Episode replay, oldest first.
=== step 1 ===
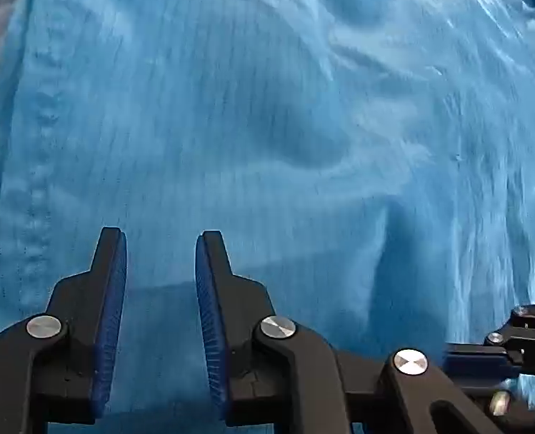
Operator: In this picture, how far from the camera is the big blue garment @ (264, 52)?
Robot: 0.196 m
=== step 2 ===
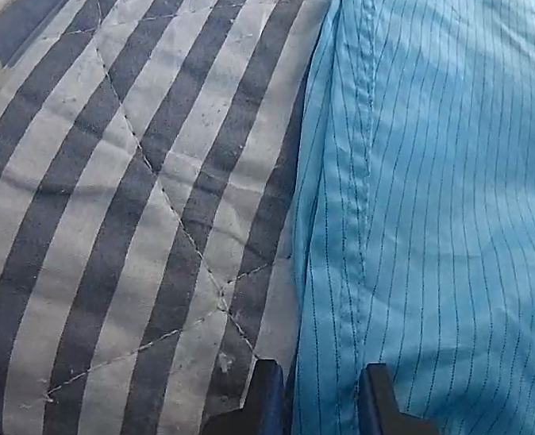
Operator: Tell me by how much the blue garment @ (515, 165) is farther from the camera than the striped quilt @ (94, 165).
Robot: 0.052 m
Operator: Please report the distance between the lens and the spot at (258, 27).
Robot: 0.184 m
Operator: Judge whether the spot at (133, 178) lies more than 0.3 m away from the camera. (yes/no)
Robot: No
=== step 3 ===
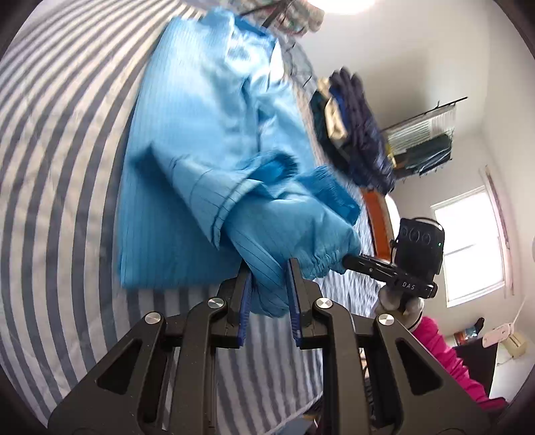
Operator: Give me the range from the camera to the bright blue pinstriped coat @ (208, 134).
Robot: 0.209 m
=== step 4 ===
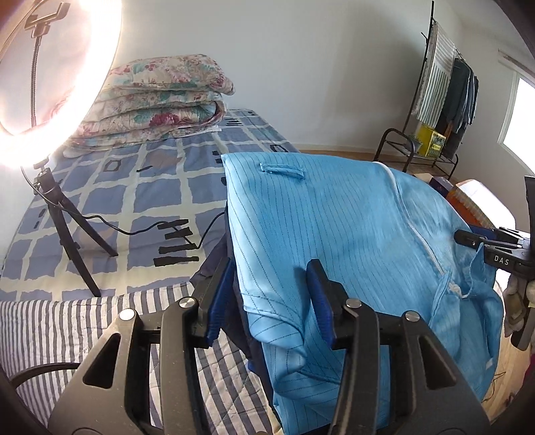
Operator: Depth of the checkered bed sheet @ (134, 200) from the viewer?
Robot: 0.416 m
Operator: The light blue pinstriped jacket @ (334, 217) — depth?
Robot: 0.150 m
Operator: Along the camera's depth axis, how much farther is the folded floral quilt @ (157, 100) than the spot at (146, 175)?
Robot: 0.082 m
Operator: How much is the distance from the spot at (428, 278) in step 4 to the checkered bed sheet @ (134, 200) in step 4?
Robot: 0.548 m
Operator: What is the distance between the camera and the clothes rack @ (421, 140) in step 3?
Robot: 1.894 m
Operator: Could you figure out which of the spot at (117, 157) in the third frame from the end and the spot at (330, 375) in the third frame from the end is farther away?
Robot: The spot at (117, 157) in the third frame from the end
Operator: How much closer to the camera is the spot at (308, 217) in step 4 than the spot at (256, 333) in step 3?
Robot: 0.055 m
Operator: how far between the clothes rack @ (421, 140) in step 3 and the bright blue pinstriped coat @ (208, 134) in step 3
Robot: 2.693 m
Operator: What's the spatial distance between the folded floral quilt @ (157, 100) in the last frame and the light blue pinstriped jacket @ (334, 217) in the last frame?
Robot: 0.744 m
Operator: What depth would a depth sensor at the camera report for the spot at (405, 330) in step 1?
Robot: 0.177 m
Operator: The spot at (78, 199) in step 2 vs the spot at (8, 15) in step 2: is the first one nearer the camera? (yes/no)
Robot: Yes
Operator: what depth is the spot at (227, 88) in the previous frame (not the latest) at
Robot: 0.242 m
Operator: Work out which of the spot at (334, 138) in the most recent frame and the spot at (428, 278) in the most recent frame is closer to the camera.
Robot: The spot at (428, 278) in the most recent frame
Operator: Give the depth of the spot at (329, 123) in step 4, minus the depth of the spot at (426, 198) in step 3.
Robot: -1.286 m
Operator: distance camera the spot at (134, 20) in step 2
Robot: 0.166 m
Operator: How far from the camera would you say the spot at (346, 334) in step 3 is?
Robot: 0.060 m
